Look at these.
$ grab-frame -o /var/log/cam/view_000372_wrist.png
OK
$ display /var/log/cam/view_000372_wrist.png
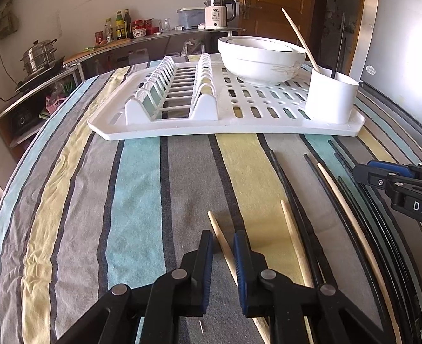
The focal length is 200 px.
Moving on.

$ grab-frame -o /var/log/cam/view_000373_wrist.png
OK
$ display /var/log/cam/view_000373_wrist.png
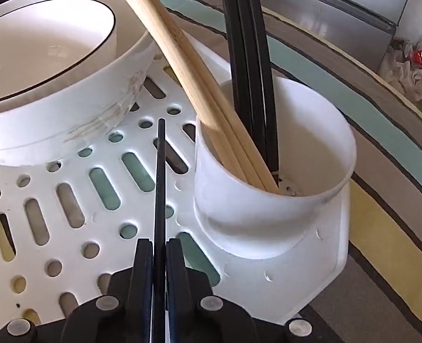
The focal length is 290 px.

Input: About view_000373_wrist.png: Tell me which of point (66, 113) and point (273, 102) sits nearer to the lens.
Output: point (66, 113)
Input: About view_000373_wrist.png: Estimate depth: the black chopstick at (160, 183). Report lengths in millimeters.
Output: 146
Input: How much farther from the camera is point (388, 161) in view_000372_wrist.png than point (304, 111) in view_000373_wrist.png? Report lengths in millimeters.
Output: 57
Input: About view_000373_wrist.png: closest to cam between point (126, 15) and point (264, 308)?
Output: point (264, 308)
